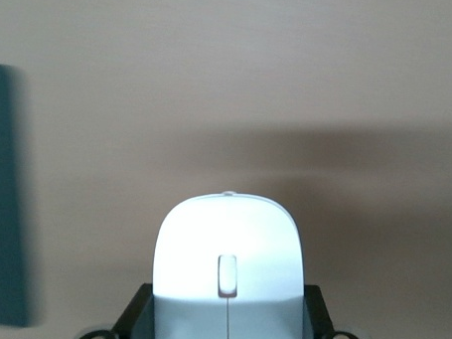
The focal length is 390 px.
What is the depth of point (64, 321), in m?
0.304
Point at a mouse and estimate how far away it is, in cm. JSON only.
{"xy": [226, 257], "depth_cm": 14.6}
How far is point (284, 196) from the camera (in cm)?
26.5
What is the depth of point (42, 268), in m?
0.294
